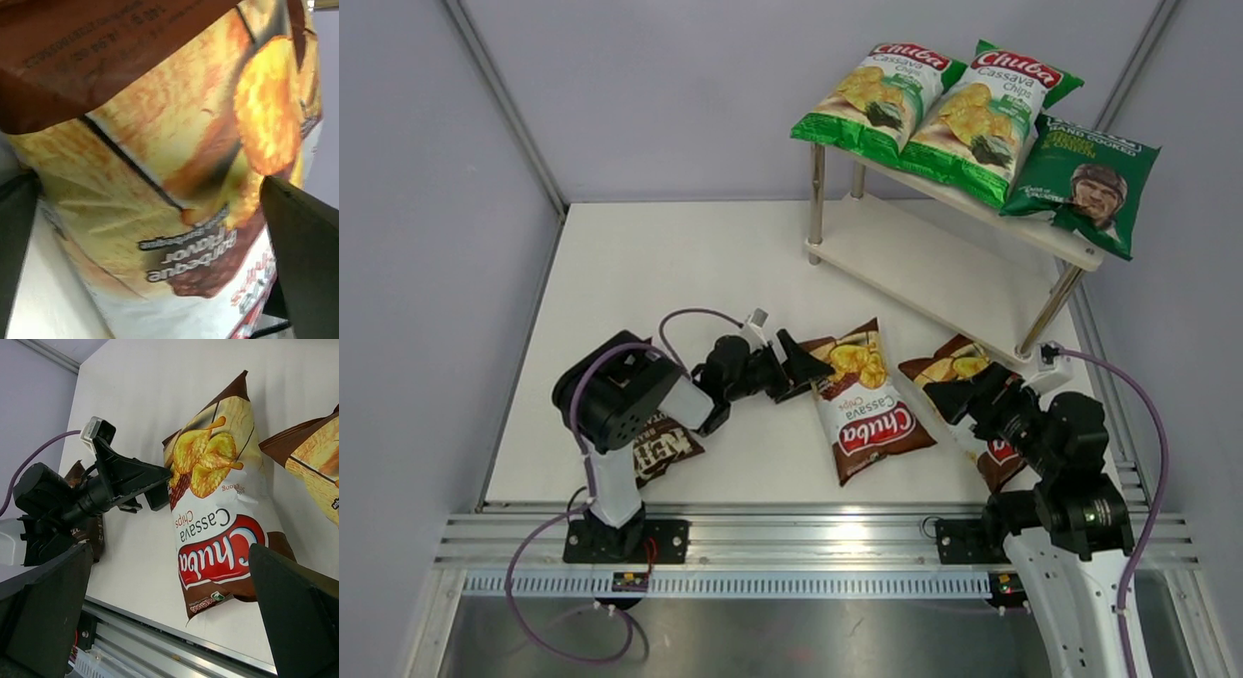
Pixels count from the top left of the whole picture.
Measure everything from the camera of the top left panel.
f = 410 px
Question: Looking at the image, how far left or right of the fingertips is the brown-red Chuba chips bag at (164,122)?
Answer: 4 mm right.

